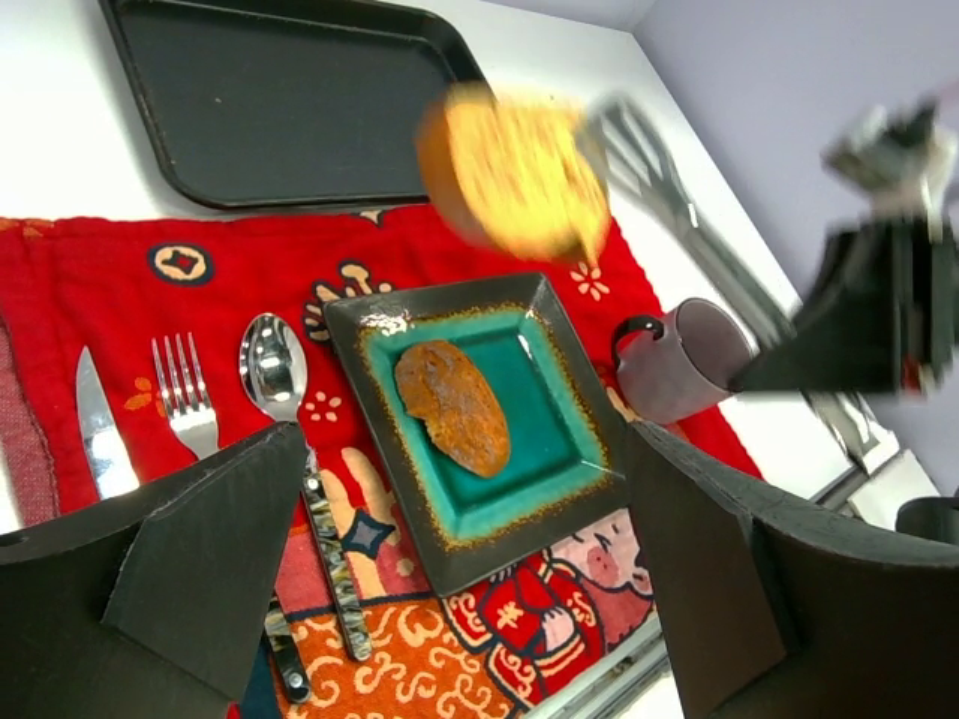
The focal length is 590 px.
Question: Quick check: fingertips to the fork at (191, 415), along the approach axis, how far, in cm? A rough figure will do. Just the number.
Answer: 11

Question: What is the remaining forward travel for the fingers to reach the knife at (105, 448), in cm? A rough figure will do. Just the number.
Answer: 8

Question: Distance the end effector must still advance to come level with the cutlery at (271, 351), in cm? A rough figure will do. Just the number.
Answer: 15

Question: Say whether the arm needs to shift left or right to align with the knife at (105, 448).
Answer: left

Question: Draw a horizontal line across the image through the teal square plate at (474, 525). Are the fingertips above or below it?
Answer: Above.

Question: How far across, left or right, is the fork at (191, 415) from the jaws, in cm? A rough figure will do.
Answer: 16 left

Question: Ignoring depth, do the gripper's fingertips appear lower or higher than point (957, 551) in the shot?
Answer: Higher.

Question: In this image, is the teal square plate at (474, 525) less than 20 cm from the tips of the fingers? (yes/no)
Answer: No.

